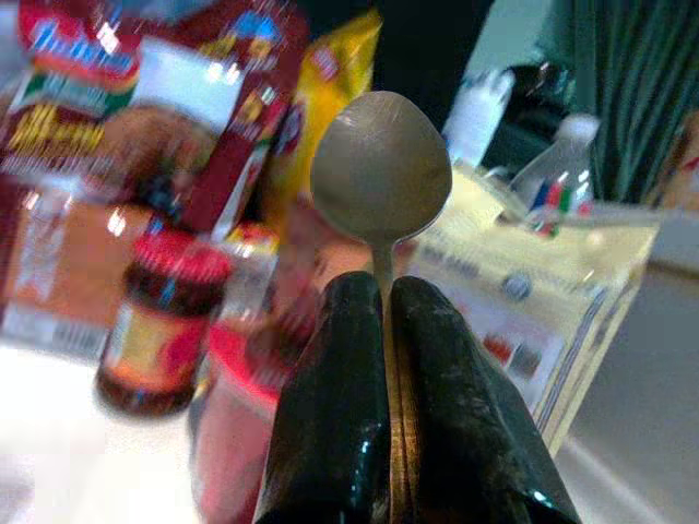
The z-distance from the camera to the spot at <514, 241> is 29.2cm.
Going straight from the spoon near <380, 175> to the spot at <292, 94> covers 20.0cm.
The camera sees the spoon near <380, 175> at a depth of 13.0cm.
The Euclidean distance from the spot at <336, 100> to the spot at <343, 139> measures 18.6cm.
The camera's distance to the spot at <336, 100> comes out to 30.4cm.
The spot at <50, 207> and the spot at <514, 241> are 29.2cm apart.
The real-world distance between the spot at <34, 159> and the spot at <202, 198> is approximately 9.8cm.
